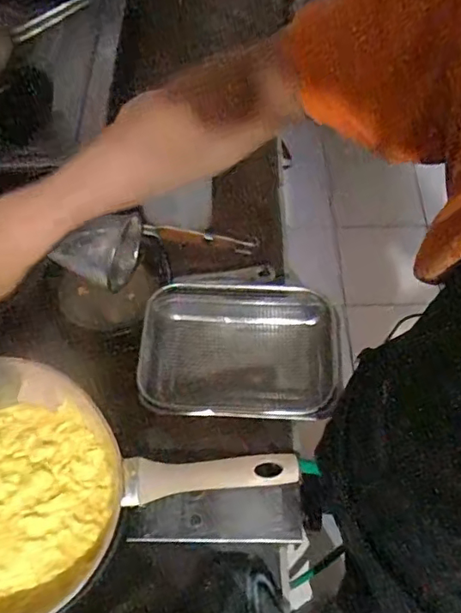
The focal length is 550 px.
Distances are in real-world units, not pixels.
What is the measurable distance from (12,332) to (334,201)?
1.165m

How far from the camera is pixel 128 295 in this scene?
3.090 feet

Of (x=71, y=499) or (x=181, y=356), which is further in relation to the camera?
(x=181, y=356)

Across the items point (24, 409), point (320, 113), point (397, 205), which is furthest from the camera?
point (397, 205)

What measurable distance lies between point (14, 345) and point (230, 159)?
57.2 centimetres

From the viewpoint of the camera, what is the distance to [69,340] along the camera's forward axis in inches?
35.35

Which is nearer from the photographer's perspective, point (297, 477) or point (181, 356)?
point (297, 477)

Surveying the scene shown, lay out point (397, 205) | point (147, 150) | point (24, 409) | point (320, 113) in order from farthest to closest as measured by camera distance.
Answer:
point (397, 205), point (24, 409), point (147, 150), point (320, 113)

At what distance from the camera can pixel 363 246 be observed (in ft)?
6.048

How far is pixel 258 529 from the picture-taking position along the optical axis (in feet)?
2.281

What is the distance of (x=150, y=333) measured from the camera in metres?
0.865

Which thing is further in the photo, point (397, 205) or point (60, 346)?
point (397, 205)

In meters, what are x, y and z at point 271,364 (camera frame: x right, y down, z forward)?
(0.067, 0.095, 0.881)

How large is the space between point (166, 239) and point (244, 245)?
0.137 metres

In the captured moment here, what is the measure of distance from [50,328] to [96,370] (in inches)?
3.95

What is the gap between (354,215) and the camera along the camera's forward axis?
1801mm

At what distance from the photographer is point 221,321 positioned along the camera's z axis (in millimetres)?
914

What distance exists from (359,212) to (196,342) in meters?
1.086

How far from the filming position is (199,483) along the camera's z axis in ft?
1.903

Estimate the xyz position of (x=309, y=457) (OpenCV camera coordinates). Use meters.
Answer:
(0.116, 0.222, 0.788)

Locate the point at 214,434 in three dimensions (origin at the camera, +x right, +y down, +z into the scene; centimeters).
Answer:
(-2.5, 19.7, 83.1)

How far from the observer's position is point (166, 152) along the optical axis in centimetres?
46.0

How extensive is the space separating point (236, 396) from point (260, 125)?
0.473 meters
